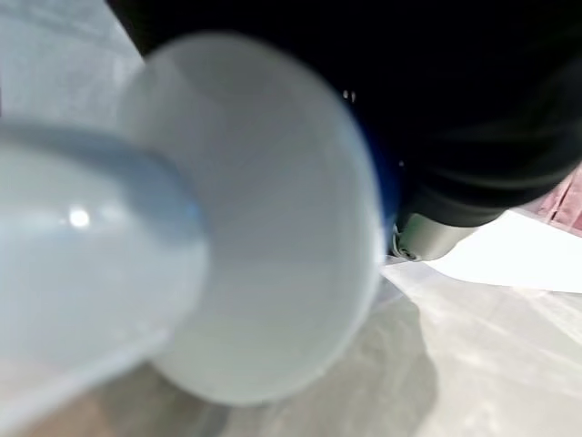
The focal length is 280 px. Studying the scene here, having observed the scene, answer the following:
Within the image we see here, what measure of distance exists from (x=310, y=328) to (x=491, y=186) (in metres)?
0.062

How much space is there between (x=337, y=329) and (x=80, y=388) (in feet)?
0.221

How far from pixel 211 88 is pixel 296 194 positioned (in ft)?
0.119

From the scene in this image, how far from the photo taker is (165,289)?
7.6cm

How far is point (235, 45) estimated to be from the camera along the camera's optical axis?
72mm

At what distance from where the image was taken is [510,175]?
0.071m

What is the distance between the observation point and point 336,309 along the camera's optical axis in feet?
0.234

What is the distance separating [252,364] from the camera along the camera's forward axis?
7.8cm

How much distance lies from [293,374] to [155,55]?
9.5 centimetres

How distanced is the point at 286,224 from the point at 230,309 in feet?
0.094

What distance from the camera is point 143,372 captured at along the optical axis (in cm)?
12.5

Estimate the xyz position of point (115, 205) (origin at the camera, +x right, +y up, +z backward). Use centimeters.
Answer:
(-4.5, 0.8, -7.0)

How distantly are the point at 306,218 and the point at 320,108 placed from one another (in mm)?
28

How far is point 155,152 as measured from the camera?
3.22 inches

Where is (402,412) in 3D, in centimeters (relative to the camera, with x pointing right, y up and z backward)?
(4.1, -6.8, -11.0)

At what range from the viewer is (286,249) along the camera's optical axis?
0.072 m

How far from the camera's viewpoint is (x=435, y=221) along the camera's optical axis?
0.310 feet

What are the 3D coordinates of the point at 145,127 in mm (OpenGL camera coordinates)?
(-44, 32, -82)
